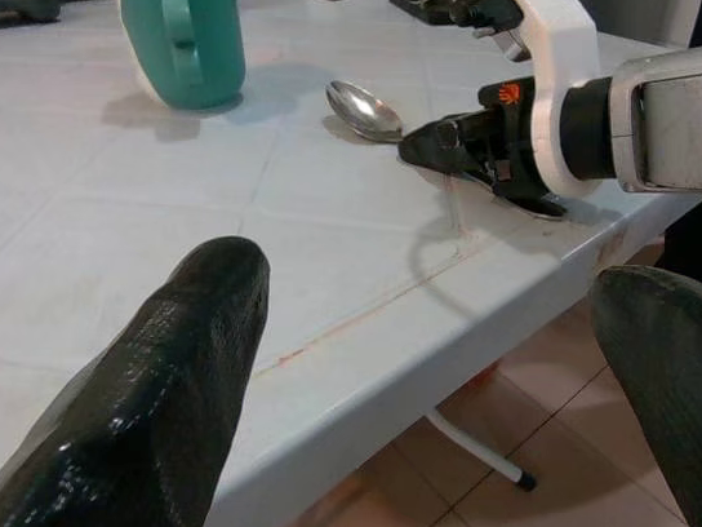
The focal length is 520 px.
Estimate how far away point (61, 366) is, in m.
0.187
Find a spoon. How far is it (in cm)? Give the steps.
Position in the image: (358, 107)
Edge pixels: (353, 128), (374, 96)
Size in the image = √((374 - 353)² + (128 - 96)²) = 38 px
Actual size ≈ 2.6 cm
Distance from the camera = focal length · actual size / size in the image = 520 · 2.6 / 38 = 35.6 cm
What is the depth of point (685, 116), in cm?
20.2
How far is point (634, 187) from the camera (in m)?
0.228
